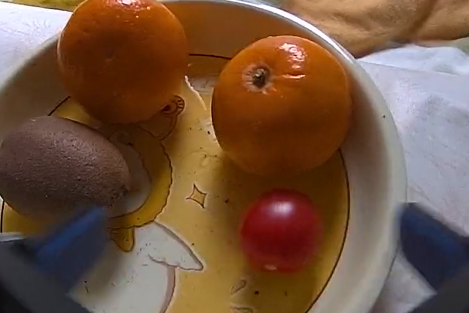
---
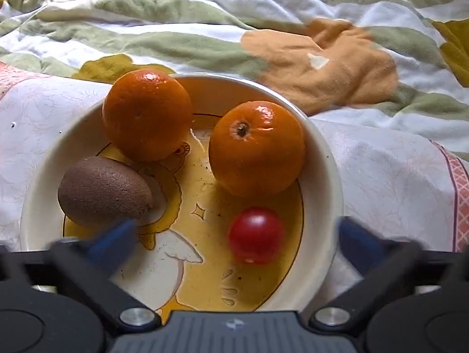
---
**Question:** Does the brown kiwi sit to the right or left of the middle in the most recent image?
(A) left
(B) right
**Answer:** A

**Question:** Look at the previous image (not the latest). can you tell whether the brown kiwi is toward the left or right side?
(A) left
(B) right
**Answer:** A

